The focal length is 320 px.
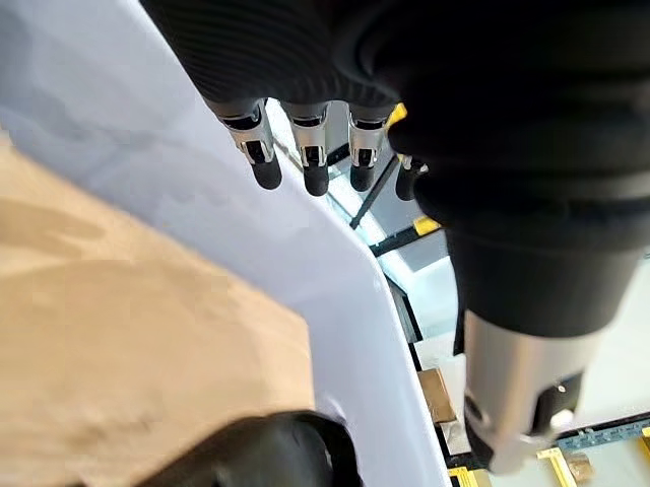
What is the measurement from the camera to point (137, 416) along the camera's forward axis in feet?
0.520

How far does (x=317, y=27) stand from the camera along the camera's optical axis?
0.209ft

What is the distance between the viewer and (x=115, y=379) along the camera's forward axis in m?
0.158

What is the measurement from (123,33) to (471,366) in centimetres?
22.9

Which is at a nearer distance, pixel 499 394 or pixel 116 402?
pixel 499 394

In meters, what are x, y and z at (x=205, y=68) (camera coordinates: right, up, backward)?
(-0.033, 0.050, -0.083)

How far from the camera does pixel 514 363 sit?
0.210 feet

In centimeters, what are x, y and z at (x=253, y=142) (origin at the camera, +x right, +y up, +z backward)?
(-3.6, 5.5, -14.7)

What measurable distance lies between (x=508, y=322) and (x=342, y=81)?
2.59 inches

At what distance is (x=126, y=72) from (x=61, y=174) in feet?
0.297

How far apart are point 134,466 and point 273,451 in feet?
0.212

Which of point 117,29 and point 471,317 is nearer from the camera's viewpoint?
point 471,317

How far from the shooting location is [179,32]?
74 millimetres

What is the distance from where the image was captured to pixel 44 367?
0.137 metres

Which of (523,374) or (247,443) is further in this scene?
(247,443)

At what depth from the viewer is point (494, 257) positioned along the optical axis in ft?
0.187

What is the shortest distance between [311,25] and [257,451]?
7.12 inches

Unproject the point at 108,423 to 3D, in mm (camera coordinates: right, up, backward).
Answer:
(-103, -75, -147)

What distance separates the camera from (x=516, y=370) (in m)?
0.065

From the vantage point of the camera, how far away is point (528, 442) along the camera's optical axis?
0.237ft

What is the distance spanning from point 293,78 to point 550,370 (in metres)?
0.086
